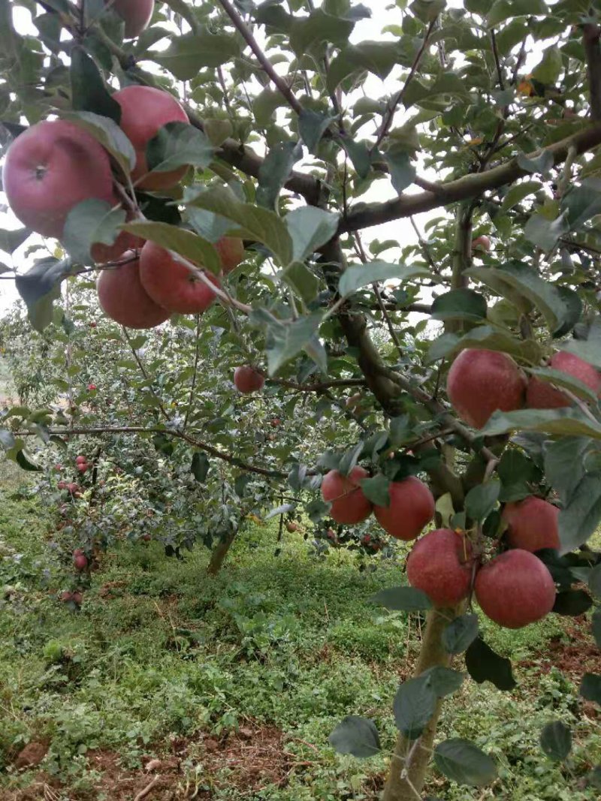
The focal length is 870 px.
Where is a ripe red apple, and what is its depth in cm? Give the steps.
Pixel: (146, 127)
Edge pixels: (142, 86), (157, 189)
Span in pixels = √((157 - 142)² + (189 - 86)²) = 104 px
Physical span ≈ 8.1 cm
Distance = focal length × physical span / span in pixels = 870 × 8.1 / 104 = 67.8 cm
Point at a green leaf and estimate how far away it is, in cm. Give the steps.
Pixel: (249, 221)
Edge pixels: (201, 192), (291, 248)
Span in pixels = √((291 - 201)² + (248 - 192)²) = 106 px
Physical span ≈ 7.0 cm
Distance = focal length × physical span / span in pixels = 870 × 7.0 / 106 = 57.5 cm
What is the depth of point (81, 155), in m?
0.635
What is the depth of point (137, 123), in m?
0.672
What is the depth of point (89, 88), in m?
0.631
